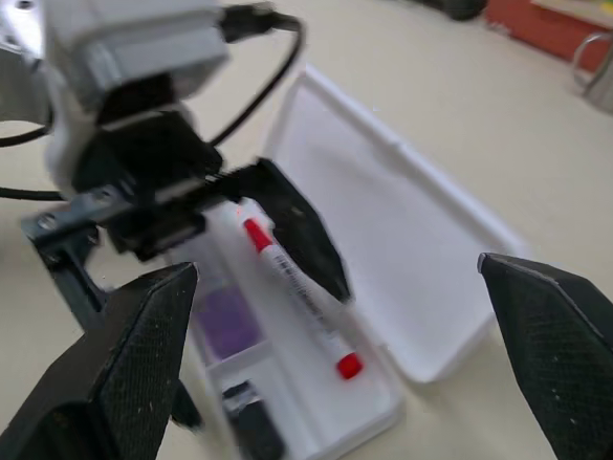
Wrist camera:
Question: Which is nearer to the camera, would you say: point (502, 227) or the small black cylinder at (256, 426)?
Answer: point (502, 227)

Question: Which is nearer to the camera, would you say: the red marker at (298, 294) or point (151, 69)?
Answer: point (151, 69)

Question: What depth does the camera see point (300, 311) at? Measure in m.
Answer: 0.244 meters

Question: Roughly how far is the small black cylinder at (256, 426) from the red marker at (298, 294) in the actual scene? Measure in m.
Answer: 0.080 meters

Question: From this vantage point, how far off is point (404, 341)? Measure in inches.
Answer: 8.5 inches

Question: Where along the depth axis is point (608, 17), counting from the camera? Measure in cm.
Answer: 46.0 centimeters

